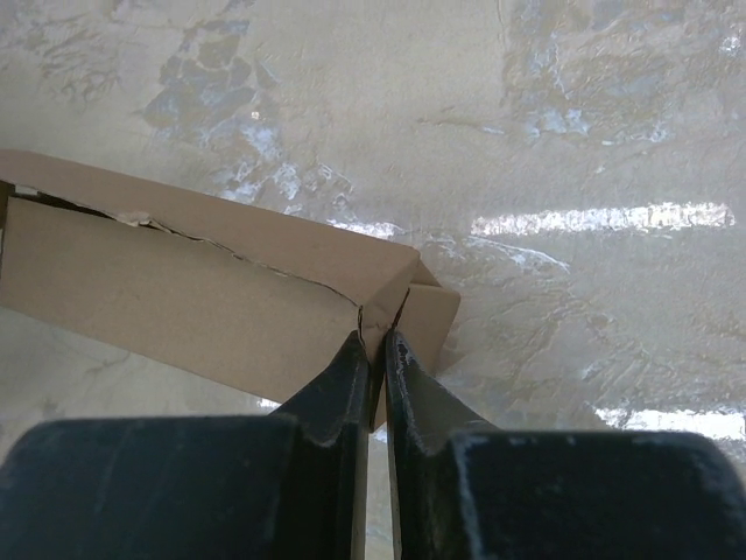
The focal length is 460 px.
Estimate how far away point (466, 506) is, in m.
0.03
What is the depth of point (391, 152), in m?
0.24
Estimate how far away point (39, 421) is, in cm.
31.7
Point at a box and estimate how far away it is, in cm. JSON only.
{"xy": [241, 296], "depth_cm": 15.8}
